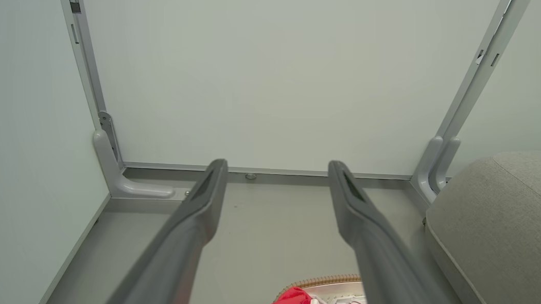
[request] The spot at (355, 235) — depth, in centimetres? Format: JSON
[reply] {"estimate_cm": 7.8}
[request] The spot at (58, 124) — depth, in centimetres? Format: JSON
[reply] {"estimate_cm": 42.8}
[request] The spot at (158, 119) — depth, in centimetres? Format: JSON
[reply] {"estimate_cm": 67.0}
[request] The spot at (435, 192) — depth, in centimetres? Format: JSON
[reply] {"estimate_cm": 82.5}
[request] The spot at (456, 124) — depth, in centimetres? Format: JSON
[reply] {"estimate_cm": 76.1}
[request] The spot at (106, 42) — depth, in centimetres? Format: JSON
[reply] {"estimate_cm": 55.8}
